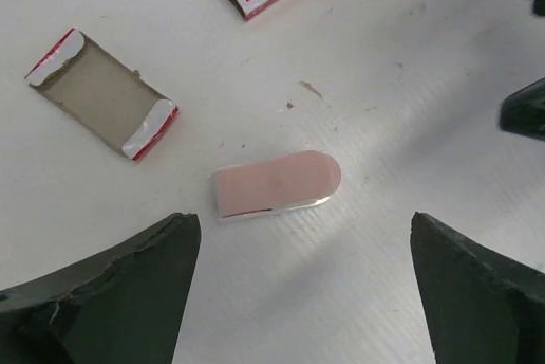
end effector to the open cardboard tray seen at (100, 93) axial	9.6 centimeters
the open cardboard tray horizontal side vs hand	Left
